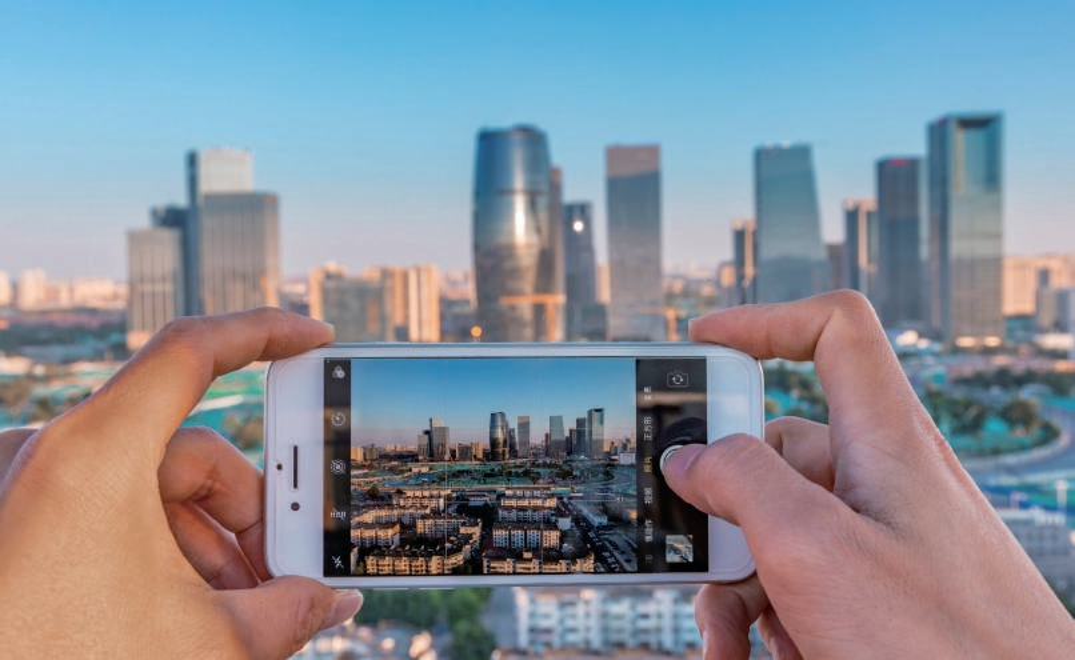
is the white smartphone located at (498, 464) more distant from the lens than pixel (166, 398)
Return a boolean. true
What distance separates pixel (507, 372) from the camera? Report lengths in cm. roughly 29.6 centimetres
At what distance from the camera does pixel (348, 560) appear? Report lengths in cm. roughly 29.1 centimetres
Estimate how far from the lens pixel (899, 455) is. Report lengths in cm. roughly 23.4 centimetres
